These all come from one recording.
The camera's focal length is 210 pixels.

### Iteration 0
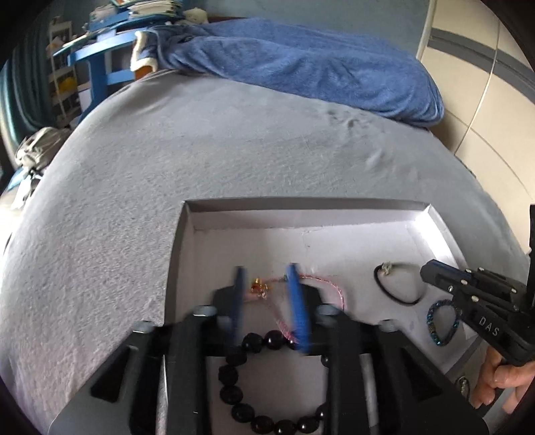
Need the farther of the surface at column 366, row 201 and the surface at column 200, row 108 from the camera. The surface at column 200, row 108
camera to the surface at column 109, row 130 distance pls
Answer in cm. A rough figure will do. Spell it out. Twenty-six centimetres
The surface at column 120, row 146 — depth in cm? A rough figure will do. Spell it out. Twenty-five centimetres
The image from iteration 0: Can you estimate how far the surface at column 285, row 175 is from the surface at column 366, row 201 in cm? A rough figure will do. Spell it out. Eleven centimetres
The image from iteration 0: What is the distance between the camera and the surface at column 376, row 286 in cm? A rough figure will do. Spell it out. Sixteen centimetres

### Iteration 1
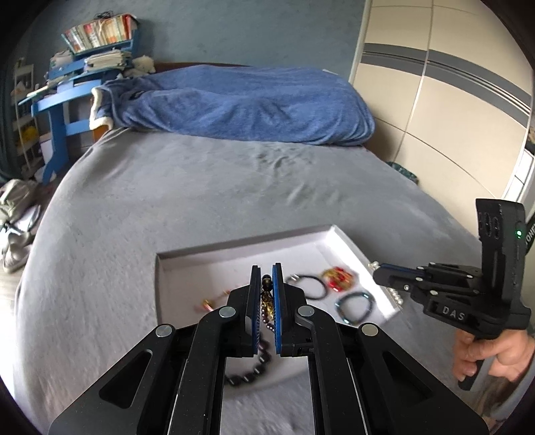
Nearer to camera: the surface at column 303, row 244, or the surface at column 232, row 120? The surface at column 303, row 244
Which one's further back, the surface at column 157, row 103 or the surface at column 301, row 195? The surface at column 157, row 103
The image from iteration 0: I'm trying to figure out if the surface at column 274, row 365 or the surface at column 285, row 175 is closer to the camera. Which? The surface at column 274, row 365
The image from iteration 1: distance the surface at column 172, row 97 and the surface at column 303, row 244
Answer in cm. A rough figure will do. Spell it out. Eighty-one centimetres

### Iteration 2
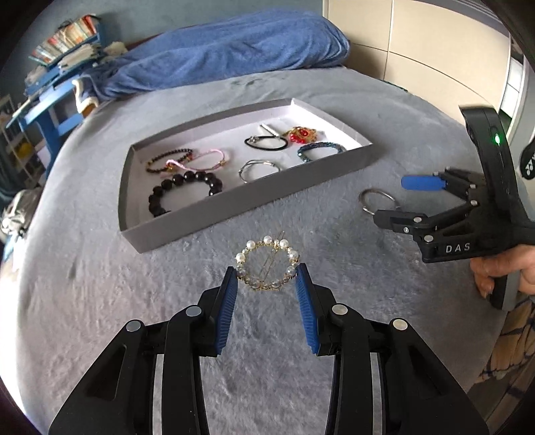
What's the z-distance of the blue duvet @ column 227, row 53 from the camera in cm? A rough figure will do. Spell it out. Sixty-eight centimetres

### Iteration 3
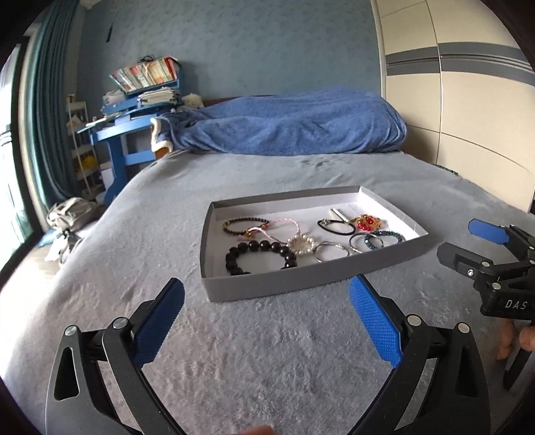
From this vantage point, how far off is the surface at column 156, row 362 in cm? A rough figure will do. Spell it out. Thirteen centimetres
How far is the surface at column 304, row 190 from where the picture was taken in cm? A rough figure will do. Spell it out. Thirty-six centimetres
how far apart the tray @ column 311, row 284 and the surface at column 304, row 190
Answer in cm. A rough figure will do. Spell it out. Twenty centimetres
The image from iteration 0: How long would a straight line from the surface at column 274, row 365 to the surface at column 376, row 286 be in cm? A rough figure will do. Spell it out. Eleven centimetres
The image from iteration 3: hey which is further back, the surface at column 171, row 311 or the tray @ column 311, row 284 The tray @ column 311, row 284
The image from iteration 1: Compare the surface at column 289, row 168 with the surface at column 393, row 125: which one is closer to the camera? The surface at column 289, row 168
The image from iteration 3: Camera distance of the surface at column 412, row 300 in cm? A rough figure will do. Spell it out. Seventeen centimetres
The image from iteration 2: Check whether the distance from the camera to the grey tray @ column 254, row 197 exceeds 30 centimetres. No
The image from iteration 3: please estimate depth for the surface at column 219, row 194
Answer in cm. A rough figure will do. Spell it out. Forty-seven centimetres
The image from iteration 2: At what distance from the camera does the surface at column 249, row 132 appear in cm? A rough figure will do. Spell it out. Thirty centimetres
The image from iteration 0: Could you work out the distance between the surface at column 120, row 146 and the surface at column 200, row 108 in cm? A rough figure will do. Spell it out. Twenty centimetres
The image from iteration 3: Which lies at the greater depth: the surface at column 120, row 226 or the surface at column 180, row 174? The surface at column 180, row 174
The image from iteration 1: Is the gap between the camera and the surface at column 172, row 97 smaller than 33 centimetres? No
